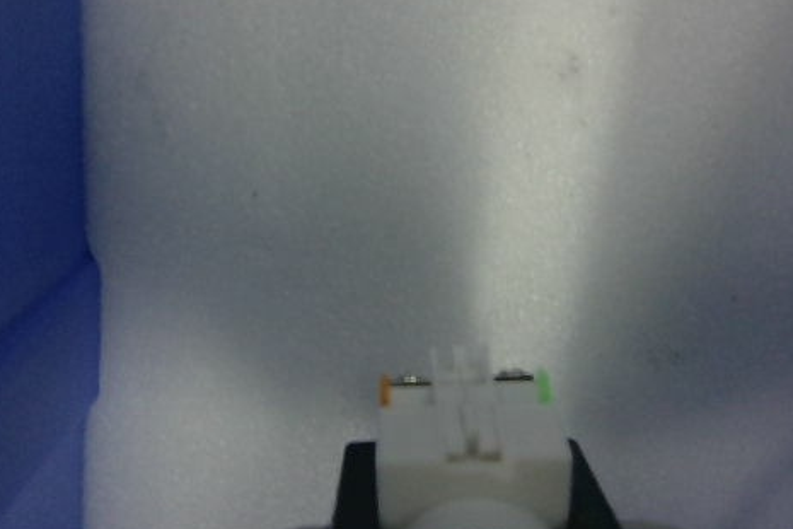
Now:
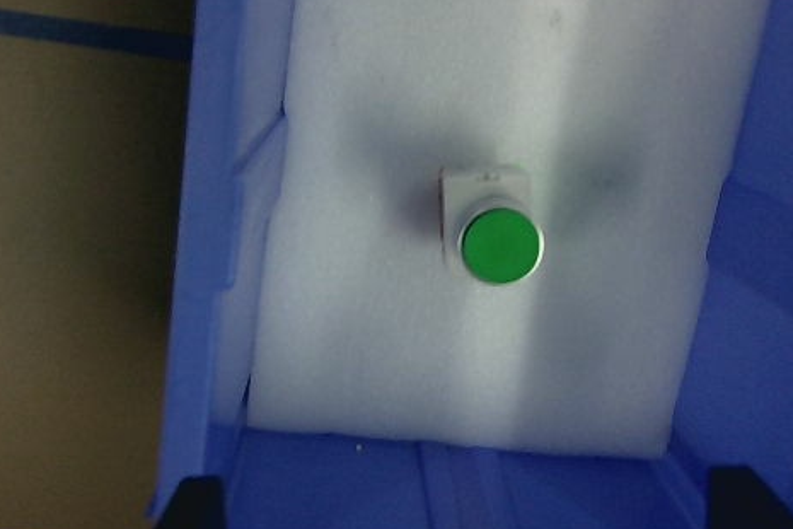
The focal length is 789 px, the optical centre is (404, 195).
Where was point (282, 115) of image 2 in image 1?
[77, 262]
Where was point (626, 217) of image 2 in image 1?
[713, 411]
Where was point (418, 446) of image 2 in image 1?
out of view
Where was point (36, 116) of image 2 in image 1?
out of view
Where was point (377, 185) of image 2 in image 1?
[263, 369]
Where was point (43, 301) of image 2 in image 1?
out of view
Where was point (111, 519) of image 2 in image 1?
out of view
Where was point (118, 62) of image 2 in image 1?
out of view
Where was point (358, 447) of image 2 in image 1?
out of view
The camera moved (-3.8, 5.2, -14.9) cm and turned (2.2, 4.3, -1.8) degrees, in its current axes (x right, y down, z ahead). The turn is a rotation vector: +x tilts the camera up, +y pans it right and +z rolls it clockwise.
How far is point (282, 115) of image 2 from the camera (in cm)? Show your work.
Match in image 1: (77, 262)
Lens distortion: small
Corrected for the turn = (77, 262) rotated by (-2.2, -4.3, 1.8) degrees = (1, 284)
Parallax in x = 1 - 282 = -281 px
Pixels from centre = 1 - 404 = -403 px
Depth = (focal length * move right - pixels from centre * move ahead) / parallax = (789 * (-3.8) - (-403) * (-14.9)) / (-281) = (-2998.2 - 6004.7) / (-281) = -9002.9 / (-281) = 32.0 cm
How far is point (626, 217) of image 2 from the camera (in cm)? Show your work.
Match in image 1: (713, 411)
Lens distortion: small
Corrected for the turn = (713, 411) rotated by (-2.2, -4.3, 1.8) degrees = (642, 446)
Parallax in y = 446 - 217 = 229 px
Pixels from centre = 446 - 195 = 251 px
Depth = (focal length * move down - pixels from centre * move ahead) / parallax = (789 * 5.2 - 251 * (-14.9)) / 229 = (4102.8 - (-3739.9)) / 229 = 7842.7 / 229 = 34.2 cm
